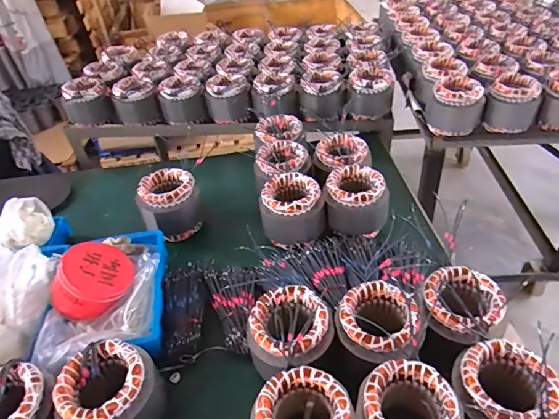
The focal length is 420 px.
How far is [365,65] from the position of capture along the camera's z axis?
140.0 cm

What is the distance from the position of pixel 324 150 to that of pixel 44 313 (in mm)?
737

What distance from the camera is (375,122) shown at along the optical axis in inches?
54.31

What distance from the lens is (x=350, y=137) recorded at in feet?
3.77

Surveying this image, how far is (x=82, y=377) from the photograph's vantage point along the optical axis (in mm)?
688

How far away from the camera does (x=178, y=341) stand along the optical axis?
812mm

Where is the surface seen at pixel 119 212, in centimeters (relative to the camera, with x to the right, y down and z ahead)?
(-44.3, 0.9, 119.0)

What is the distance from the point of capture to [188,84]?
1.36 metres

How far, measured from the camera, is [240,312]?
0.84 m

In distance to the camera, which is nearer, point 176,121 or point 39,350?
point 39,350

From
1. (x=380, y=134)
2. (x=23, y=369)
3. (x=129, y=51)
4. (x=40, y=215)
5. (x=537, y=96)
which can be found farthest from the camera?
(x=129, y=51)

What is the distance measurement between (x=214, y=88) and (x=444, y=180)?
1815 mm

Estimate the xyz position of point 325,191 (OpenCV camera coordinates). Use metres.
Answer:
(0.110, -0.044, 1.007)

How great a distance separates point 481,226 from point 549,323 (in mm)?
586

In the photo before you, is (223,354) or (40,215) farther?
(40,215)

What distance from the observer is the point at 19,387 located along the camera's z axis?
26.87 inches

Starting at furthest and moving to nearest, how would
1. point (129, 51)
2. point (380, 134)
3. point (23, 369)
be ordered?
point (129, 51) → point (380, 134) → point (23, 369)

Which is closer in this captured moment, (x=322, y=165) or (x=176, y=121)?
(x=322, y=165)

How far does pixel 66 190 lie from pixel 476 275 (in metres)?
1.12

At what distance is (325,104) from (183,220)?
0.60 m

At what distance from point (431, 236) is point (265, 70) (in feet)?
2.70

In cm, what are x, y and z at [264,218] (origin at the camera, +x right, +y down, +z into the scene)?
(-3.5, 2.1, 98.0)

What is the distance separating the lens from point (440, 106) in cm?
121.5
